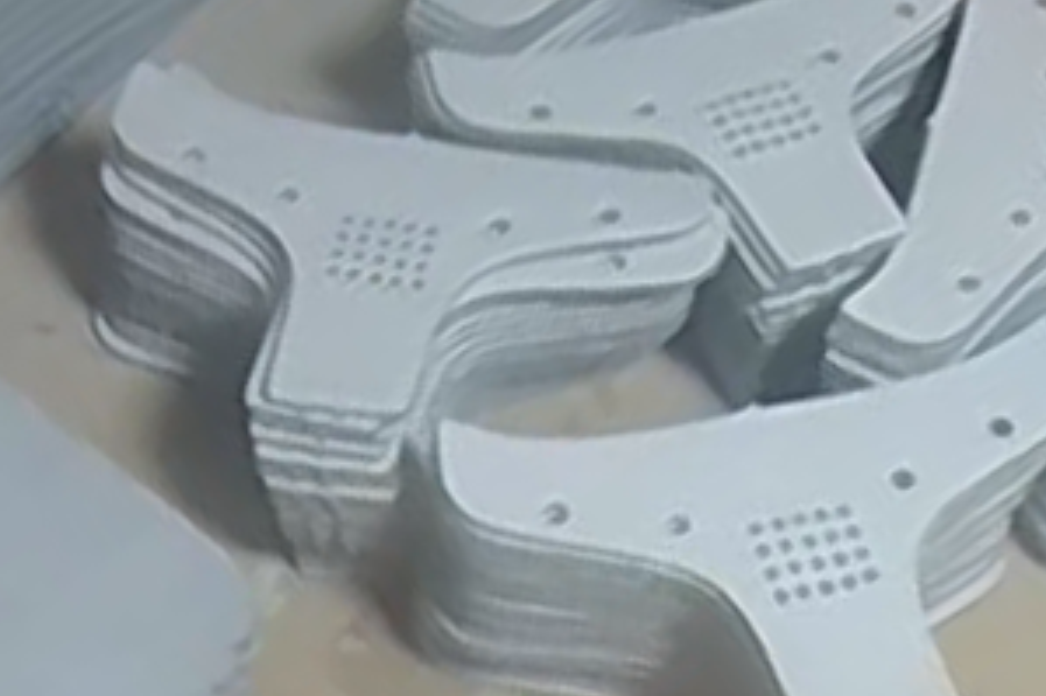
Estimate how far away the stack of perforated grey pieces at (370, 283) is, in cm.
42.8
